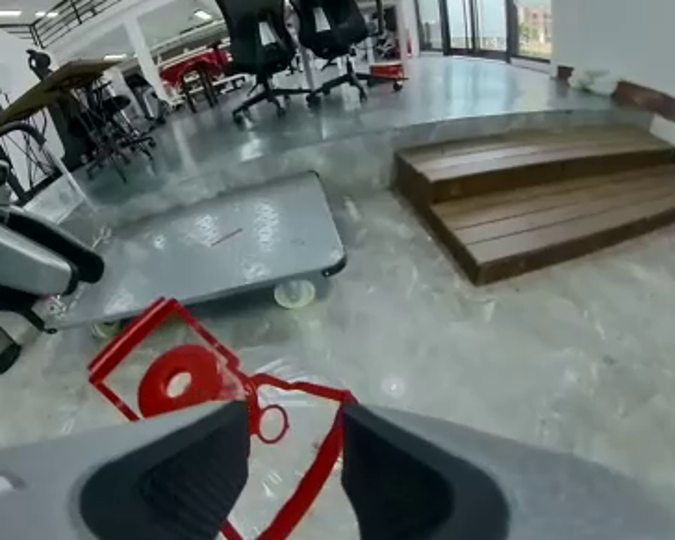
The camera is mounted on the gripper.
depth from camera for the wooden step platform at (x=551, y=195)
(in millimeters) Depth: 968 millimetres.
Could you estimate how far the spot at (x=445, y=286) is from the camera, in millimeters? Looks like 851 millimetres.
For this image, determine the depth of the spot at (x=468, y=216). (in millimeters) The camera is 936 millimetres from the spot at (x=468, y=216).
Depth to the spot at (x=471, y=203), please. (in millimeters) I'd say 991 millimetres.
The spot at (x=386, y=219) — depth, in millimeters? The camera is 1160 millimetres from the spot at (x=386, y=219).
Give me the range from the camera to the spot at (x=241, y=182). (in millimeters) Maybe 1168 millimetres.
